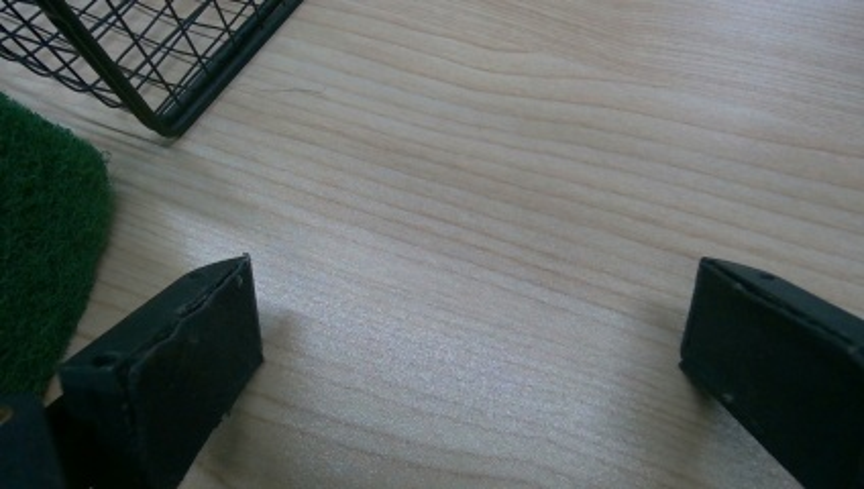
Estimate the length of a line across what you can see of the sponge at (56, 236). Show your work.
Physical size ≈ 5.2 cm
Edges: (56, 127), (56, 365)
Apparent size = 365 - 127 = 238 px
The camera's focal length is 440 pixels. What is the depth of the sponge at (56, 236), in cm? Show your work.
Distance from the camera = focal length * physical size / apparent size = 440 * 5.2 / 238 = 9.6 cm
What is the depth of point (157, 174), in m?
0.119
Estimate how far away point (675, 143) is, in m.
0.122
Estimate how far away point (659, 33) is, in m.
0.142
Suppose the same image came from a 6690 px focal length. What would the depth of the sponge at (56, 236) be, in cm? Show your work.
Distance from the camera = focal length * physical size / apparent size = 6690 * 5.2 / 238 = 146.2 cm
